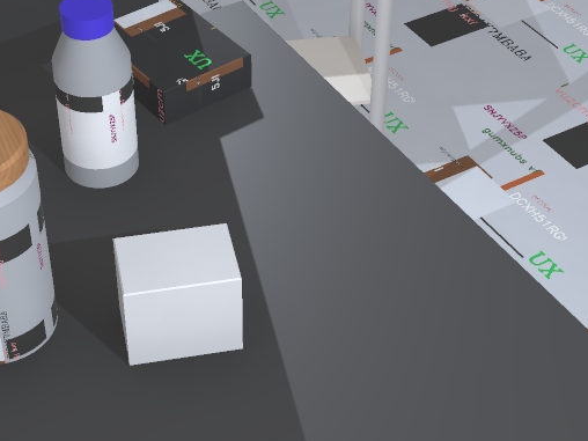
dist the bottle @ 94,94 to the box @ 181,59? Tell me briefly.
Straight line: 114 mm.

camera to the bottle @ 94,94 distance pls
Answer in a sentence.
The depth is 768 mm.

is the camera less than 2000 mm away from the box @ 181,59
yes

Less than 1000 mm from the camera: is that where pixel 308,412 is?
yes

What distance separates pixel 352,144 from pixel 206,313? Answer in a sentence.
It comes to 201 mm.

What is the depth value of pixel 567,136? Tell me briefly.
Approximately 2180 mm.

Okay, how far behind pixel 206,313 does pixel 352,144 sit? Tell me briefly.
by 156 mm

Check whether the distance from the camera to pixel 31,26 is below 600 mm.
no

